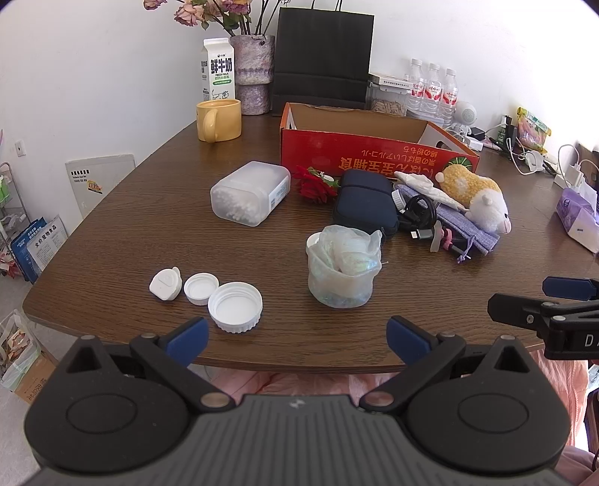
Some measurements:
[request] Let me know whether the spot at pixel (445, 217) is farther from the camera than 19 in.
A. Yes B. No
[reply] B
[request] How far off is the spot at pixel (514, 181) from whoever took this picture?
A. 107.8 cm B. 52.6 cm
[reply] B
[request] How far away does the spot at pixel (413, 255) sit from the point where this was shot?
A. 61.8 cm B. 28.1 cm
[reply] B
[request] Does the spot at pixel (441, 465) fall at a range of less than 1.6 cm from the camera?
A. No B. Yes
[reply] A
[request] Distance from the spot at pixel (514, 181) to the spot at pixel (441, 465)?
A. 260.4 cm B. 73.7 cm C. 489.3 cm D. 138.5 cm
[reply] B
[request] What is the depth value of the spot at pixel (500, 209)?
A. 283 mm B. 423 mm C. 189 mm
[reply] A
